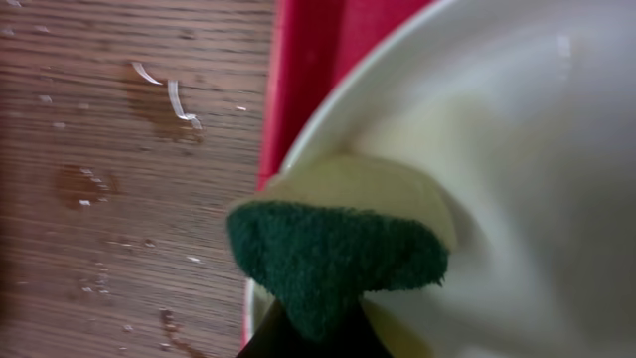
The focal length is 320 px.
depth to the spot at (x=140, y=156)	0.11 metres
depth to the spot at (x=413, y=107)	0.08 metres
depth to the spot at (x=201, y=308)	0.12 metres
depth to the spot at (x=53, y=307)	0.13 metres
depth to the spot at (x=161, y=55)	0.10 metres
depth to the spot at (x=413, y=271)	0.07 metres
